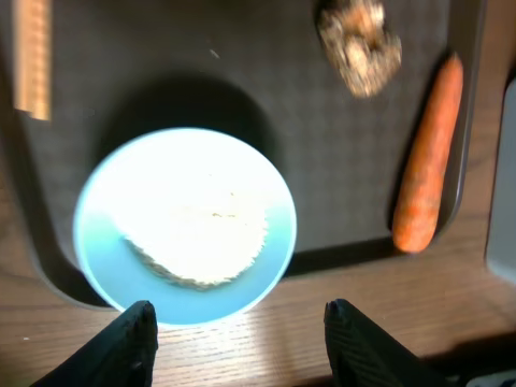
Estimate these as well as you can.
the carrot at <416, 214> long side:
5 inches
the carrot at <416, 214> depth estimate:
9 inches
